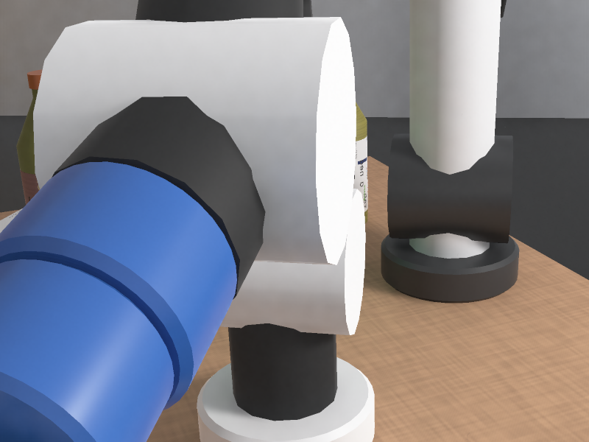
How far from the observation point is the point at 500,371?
65.9 centimetres

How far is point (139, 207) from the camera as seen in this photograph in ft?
0.784

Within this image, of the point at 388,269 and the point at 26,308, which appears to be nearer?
the point at 26,308

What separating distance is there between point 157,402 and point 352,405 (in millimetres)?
352

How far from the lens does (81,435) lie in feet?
0.644

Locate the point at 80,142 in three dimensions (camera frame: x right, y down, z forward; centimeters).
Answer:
(-7.5, -2.8, 29.2)

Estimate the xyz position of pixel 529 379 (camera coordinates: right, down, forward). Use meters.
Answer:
(0.183, 0.123, 0.647)

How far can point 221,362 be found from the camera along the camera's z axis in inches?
27.13

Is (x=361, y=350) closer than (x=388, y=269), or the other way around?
(x=361, y=350)

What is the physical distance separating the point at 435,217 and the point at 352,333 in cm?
26.0

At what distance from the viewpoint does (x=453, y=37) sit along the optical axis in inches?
27.42

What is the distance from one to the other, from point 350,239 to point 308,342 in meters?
0.075

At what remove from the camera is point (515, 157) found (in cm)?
351.0

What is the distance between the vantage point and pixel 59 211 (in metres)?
0.234

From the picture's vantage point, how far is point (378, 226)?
964 mm

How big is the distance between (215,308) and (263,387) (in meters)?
0.303

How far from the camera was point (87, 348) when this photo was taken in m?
0.206

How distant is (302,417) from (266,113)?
0.319m

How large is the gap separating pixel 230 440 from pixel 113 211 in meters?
0.334

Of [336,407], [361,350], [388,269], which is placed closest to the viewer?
[336,407]

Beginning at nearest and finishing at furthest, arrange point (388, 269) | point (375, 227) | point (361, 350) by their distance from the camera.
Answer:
1. point (361, 350)
2. point (388, 269)
3. point (375, 227)

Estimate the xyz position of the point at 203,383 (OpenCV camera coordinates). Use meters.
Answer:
(-0.072, 0.129, 0.660)
